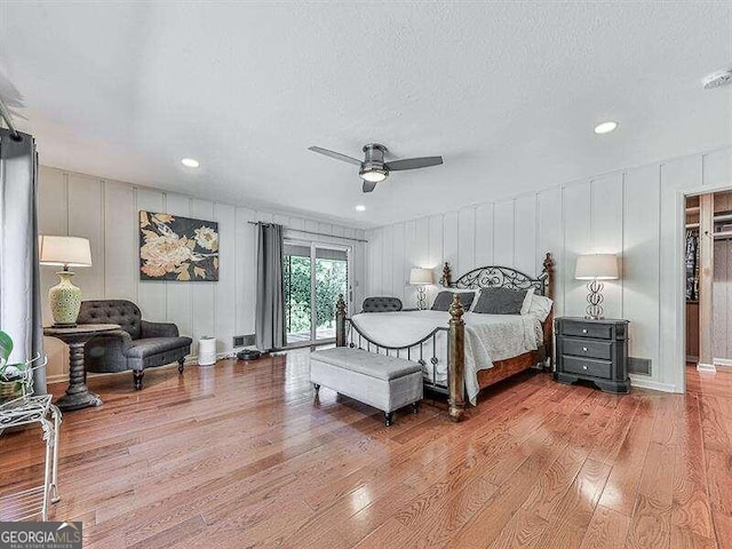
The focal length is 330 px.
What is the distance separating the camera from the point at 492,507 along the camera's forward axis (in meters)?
1.70

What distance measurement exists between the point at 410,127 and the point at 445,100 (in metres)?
0.44

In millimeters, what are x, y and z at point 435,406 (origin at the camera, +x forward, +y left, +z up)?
(3098, -659, -1259)

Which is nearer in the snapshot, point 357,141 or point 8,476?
point 8,476

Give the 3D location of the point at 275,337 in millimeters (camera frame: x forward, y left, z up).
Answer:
(5645, 1579, -1102)

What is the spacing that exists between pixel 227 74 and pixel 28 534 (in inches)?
96.5

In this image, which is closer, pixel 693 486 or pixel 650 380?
pixel 693 486

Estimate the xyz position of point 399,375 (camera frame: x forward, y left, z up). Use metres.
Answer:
(2.75, -0.29, -0.86)

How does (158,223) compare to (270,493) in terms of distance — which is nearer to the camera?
(270,493)

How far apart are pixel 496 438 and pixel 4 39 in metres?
3.94

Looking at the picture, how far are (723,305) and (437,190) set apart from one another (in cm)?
434

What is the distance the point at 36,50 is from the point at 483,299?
4.70 meters

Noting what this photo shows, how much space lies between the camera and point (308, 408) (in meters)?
3.03

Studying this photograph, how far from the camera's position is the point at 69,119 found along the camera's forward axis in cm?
262

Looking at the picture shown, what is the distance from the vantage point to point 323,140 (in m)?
2.95

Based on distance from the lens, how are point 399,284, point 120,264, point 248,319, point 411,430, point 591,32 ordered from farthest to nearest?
point 399,284, point 248,319, point 120,264, point 411,430, point 591,32

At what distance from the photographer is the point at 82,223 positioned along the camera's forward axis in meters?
4.00

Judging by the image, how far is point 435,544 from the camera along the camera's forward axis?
1.45 metres

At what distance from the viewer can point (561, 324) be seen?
3848mm

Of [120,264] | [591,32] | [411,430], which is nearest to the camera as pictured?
[591,32]

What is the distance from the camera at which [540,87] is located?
7.11ft

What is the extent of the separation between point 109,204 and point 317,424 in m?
3.92

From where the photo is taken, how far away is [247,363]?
492cm
